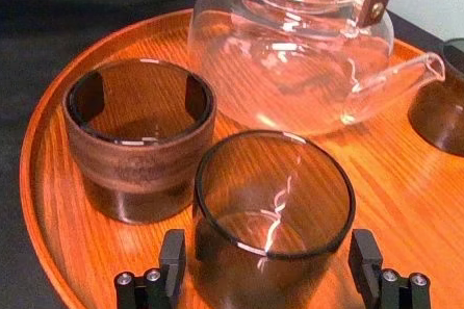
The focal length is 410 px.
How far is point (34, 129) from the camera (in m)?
0.23
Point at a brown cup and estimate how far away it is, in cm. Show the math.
Position in the image: (139, 117)
Endpoints: (132, 60), (157, 219)
Size in pixels = √((157 - 132)² + (219 - 60)²) = 161 px
Actual size ≈ 8.5 cm
Depth = focal length · actual size / size in pixels = 410 · 8.5 / 161 = 21.6 cm
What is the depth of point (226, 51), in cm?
25.2
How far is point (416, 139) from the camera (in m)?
0.30
